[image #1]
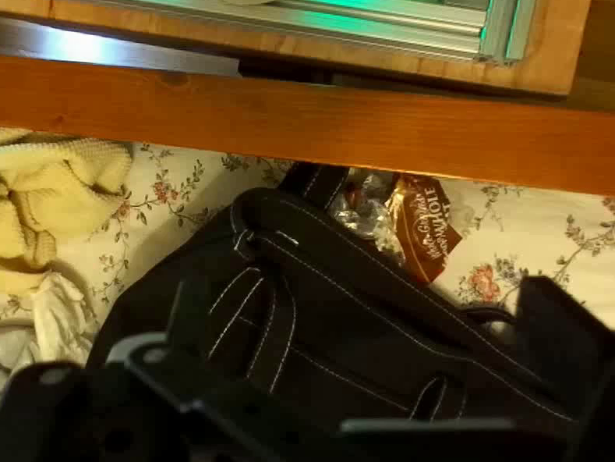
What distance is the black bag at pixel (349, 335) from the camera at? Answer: 54.0 centimetres
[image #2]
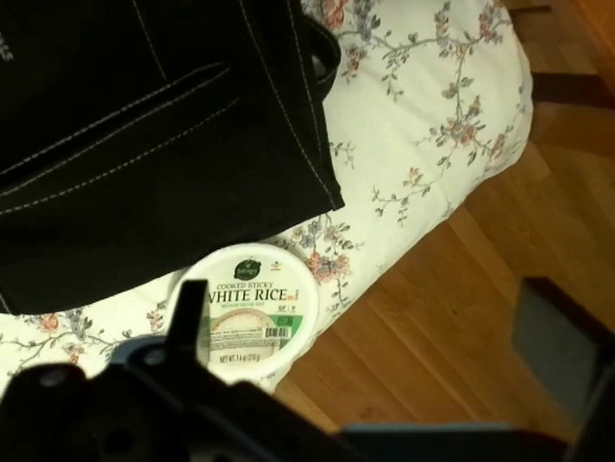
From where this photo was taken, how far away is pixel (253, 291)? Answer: 50.0 centimetres
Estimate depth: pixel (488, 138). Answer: 53.6 centimetres
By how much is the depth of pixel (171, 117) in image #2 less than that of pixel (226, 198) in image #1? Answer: 16.3 centimetres
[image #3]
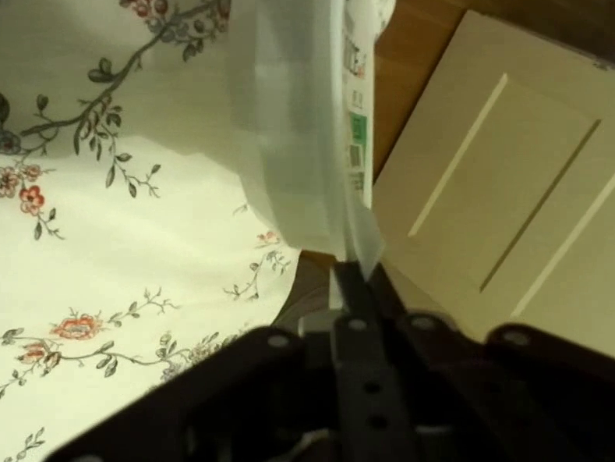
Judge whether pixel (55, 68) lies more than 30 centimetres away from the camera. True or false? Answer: false
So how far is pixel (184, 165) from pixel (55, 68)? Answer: 6.5 centimetres
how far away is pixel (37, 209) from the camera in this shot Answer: 19.7 centimetres
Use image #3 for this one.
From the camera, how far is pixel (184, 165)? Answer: 22.7 centimetres
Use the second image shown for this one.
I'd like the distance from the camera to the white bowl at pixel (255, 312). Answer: 50.7 centimetres
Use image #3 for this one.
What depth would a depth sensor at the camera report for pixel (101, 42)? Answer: 18.0 centimetres
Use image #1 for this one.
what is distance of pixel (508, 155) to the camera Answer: 46.0 centimetres
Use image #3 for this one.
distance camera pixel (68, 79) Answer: 18.1 centimetres
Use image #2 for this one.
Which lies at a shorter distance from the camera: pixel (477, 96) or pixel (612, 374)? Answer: pixel (612, 374)
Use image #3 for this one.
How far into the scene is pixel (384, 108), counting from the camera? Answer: 157.7 centimetres
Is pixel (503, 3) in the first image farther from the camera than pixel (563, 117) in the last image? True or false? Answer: false
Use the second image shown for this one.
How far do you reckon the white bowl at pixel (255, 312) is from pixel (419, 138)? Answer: 20.9 centimetres
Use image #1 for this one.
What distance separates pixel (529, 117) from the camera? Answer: 45.8 centimetres
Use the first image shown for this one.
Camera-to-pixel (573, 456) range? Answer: 8.2 centimetres
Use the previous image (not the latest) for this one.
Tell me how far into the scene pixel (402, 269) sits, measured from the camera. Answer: 136.7 centimetres
